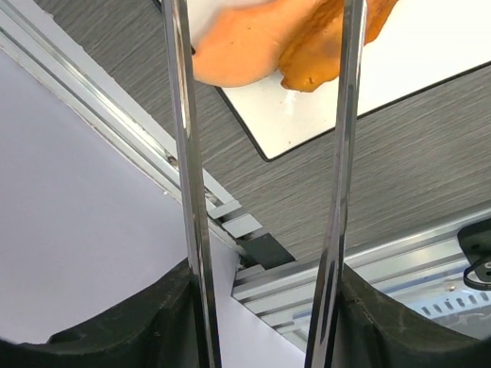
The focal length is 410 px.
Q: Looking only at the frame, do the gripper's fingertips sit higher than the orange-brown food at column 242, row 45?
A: Nope
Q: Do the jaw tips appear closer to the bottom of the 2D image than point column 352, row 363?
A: Nope
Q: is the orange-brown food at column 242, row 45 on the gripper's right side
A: Nope
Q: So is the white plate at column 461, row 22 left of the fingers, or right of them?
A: Right
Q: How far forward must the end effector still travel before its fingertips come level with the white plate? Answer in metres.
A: Approximately 0.109 m
